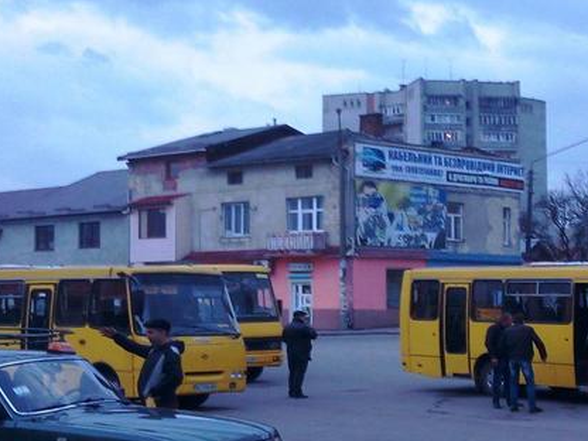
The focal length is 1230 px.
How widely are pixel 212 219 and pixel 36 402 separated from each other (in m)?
52.9

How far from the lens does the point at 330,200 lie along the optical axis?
57513 mm

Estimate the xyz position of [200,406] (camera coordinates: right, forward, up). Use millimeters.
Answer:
(-1628, 21293, -3220)

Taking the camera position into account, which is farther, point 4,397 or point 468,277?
point 468,277

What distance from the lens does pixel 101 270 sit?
20740 mm

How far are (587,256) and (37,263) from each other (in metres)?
30.7

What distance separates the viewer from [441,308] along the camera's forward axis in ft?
77.3

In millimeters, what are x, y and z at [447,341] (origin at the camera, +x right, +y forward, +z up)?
(2924, 23374, -2303)

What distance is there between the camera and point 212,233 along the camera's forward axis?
62.7m

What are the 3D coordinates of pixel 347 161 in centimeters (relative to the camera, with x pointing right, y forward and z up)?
(246, 5689, 273)

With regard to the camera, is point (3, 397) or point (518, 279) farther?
point (518, 279)

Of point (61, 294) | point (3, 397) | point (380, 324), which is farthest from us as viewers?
point (380, 324)

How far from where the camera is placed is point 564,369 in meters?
21.3

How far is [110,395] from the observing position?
34.6 feet

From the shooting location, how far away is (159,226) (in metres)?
64.1

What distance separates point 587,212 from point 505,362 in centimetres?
4941

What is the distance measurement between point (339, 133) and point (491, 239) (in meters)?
12.3

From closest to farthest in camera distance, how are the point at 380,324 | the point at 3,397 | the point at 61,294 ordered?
the point at 3,397
the point at 61,294
the point at 380,324

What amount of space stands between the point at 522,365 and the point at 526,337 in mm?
465

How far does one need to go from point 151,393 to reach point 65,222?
58.8m

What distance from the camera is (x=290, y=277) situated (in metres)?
59.4

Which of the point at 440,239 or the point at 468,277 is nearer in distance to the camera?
the point at 468,277

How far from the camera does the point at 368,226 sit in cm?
5739
